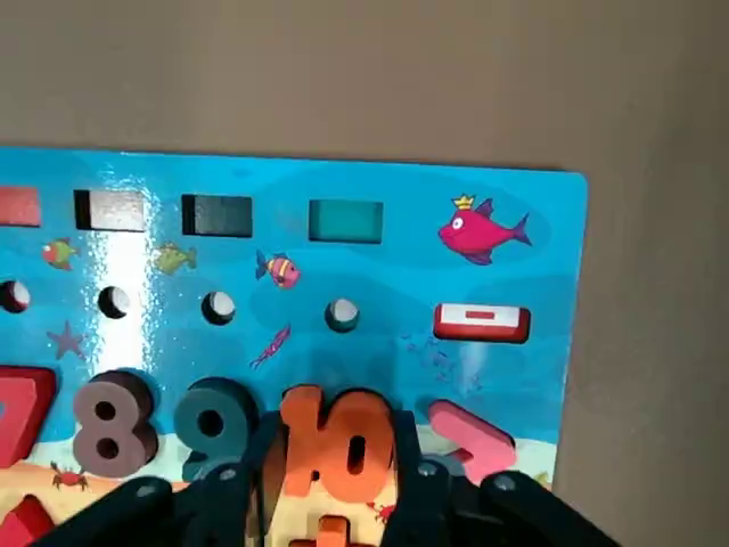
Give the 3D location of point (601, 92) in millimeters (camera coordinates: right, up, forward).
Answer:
(78, 60, 145)

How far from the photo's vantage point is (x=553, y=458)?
6.44 inches

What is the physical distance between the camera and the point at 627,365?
0.522 feet

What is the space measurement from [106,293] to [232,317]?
0.160 feet

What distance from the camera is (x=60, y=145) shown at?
156 mm

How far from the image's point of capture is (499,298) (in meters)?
0.155

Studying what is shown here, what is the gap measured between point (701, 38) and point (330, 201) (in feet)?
0.427

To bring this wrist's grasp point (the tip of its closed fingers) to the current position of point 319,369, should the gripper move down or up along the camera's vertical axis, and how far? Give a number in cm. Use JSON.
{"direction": "up", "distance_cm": 2.0}

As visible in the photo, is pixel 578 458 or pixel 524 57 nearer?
pixel 524 57

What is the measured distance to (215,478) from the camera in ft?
0.345

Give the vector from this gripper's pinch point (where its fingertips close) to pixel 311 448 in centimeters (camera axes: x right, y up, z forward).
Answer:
(-1.0, -0.5, -0.4)

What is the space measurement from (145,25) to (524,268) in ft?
0.505

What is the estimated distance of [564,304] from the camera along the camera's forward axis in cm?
15.4

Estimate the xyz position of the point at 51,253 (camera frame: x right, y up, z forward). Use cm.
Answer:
(-11.5, 0.8, 15.9)

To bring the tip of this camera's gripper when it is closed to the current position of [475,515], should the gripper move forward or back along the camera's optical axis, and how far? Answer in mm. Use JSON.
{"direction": "back", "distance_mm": 57}

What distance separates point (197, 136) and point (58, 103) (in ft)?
0.166

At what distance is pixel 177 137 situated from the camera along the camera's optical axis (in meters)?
0.154

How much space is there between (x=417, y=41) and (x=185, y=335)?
0.131 m

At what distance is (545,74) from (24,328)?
0.680 ft

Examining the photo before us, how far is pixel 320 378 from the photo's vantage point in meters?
0.162

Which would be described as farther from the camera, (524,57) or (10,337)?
(10,337)

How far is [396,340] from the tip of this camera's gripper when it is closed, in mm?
37

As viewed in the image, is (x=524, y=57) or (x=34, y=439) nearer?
(x=524, y=57)

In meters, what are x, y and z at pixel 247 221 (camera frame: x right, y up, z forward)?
(-0.042, 0.019, 0.157)

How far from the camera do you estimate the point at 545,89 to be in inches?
5.73
